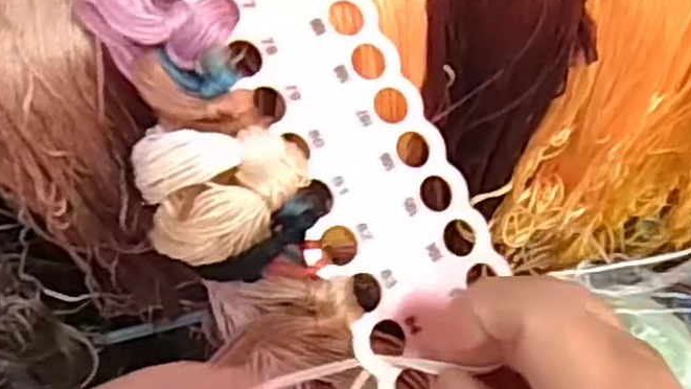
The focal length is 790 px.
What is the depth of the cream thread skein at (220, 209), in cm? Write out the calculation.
Endpoints: (134, 179), (311, 179)
Physical span ≈ 5.1 cm
Span in pixels = 311 - 134 = 177 px
Depth = focal length × physical span / span in pixels = 790 × 5.1 / 177 = 22.8 cm
